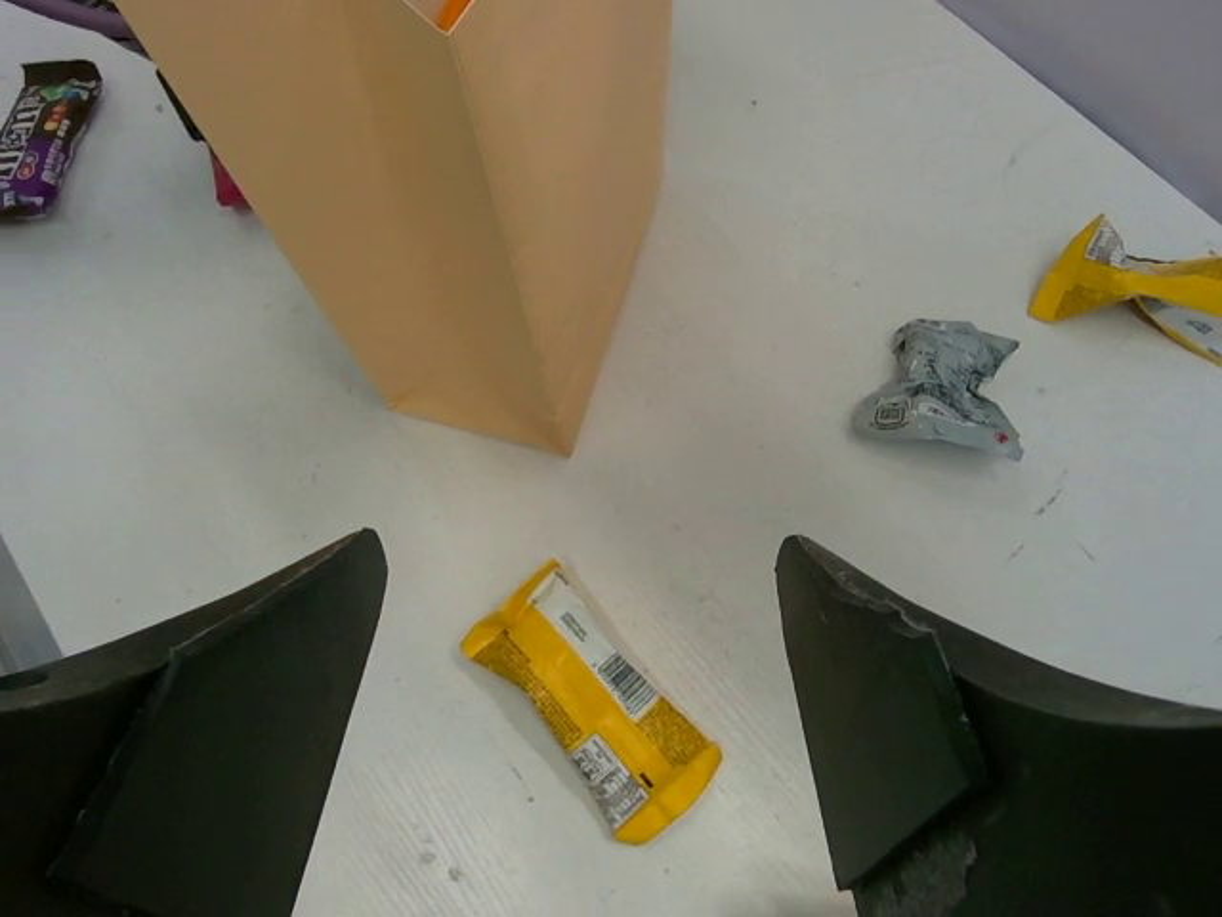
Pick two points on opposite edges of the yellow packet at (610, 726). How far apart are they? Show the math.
Physical size ≈ 12.8 cm
Edge pixels: (507, 606), (682, 810)
Size in the image = √((682 − 507)² + (810 − 606)²) = 269 px
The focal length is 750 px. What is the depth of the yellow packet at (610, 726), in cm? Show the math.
Depth = focal length × physical size ÷ size in the image = 750 × 12.8 ÷ 269 = 35.7 cm
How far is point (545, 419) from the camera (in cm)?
38.1
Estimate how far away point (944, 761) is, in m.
0.08
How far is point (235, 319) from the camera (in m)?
0.46
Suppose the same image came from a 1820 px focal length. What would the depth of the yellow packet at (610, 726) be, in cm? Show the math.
Depth = focal length × physical size ÷ size in the image = 1820 × 12.8 ÷ 269 = 86.6 cm
